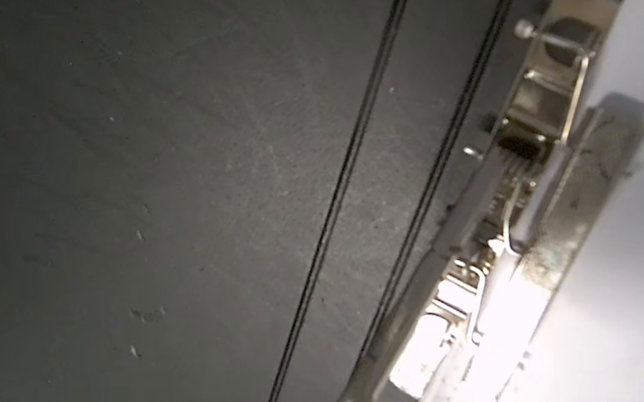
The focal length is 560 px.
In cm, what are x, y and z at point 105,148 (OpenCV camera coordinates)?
(-6.0, -1.4, 16.0)

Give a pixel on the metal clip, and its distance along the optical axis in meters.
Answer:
(546, 122), 0.112 meters

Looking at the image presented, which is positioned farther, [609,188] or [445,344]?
[445,344]

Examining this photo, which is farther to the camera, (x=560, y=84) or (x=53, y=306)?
(x=53, y=306)

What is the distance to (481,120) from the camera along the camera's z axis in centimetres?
11.8

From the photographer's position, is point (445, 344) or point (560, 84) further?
point (445, 344)

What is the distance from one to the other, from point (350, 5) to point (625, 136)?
6.1 centimetres

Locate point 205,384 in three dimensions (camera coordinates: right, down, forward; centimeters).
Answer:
(-3.6, 5.4, 17.9)

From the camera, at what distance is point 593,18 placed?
0.10m

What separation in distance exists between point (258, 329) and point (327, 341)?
0.83 inches

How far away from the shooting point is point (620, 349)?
121 mm

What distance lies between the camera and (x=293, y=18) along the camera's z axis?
4.96 inches

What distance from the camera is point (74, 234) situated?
0.18 meters

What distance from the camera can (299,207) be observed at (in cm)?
14.3

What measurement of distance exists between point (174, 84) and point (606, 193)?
103mm

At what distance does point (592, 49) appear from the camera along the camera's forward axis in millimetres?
104

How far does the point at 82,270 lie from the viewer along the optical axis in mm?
182
